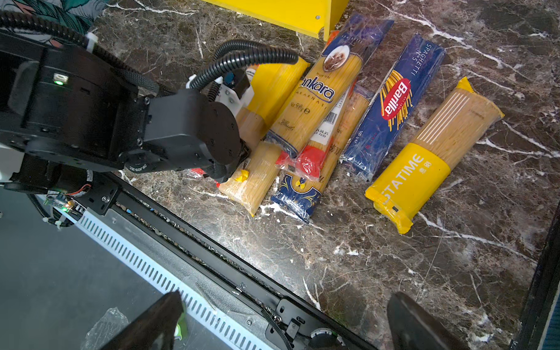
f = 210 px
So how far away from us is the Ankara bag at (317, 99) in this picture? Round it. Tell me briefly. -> 35 centimetres.
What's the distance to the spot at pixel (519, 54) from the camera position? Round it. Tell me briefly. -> Estimated at 39 centimetres.
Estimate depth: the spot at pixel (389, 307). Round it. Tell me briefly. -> 9 centimetres or so.
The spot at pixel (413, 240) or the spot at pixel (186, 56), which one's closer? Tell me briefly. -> The spot at pixel (413, 240), I think.
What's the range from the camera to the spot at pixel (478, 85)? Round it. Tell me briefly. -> Somewhere near 39 centimetres.
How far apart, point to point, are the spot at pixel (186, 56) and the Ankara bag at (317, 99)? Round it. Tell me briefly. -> About 37 centimetres, straight-line.
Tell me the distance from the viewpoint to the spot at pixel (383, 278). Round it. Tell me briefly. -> Close to 35 centimetres.
